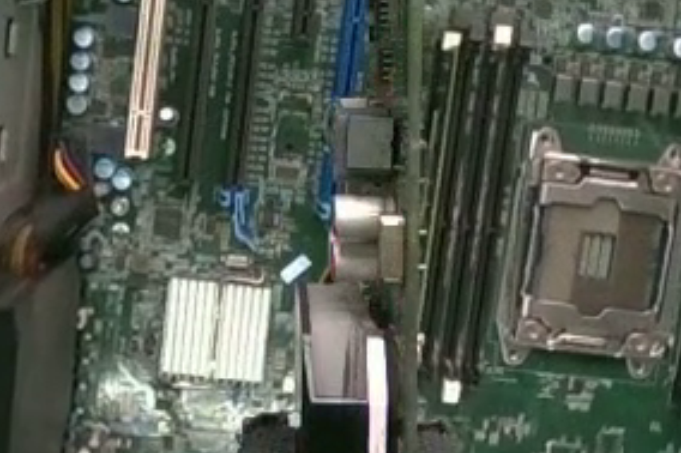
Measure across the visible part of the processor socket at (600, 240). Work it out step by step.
True size ≈ 8.1 cm
Edge pixels: (582, 351), (613, 162)
Size in the image = √((613 − 582)² + (351 − 162)²) = 192 px
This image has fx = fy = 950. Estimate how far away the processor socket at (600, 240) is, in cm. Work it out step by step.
Distance from the camera = focal length × true size / size in the image = 950 × 8.1 / 192 = 40.1 cm
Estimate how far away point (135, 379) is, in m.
0.402
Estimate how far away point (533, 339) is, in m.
0.400
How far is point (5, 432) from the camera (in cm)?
28.9
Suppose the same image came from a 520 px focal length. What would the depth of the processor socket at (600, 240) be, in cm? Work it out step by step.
Distance from the camera = focal length × true size / size in the image = 520 × 8.1 / 192 = 21.9 cm
